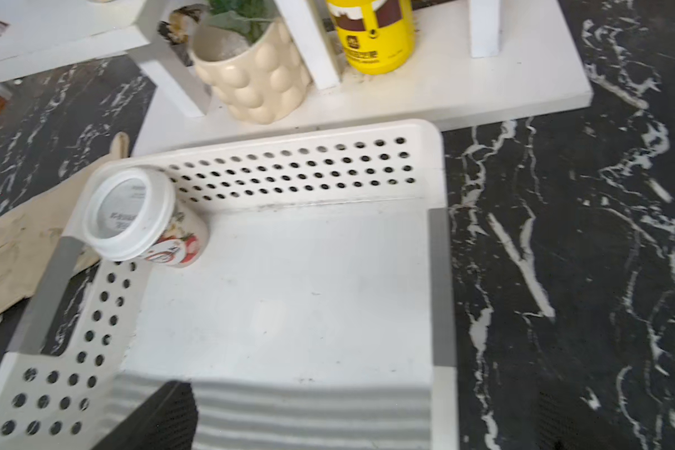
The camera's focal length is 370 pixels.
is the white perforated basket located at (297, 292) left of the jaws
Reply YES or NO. YES.
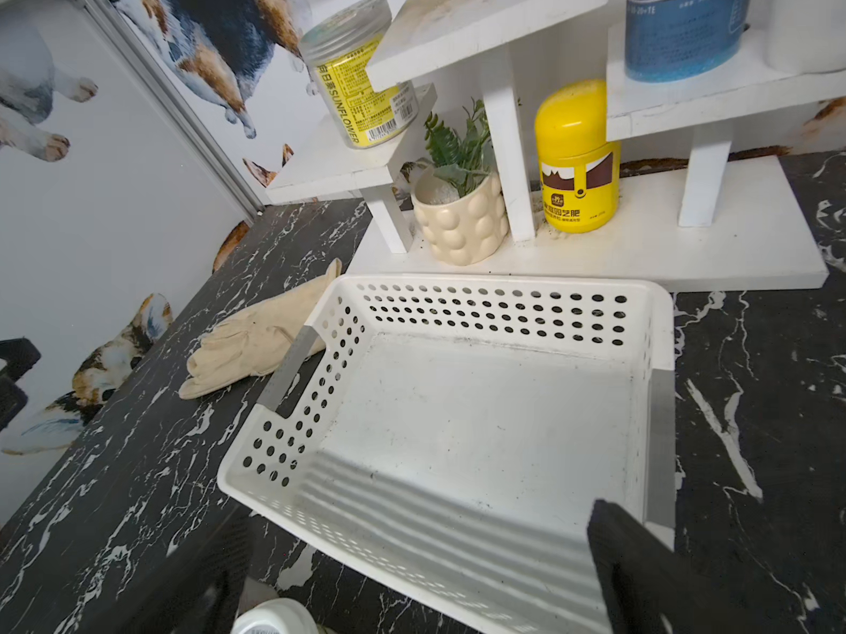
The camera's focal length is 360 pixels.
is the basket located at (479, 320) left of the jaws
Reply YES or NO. NO.
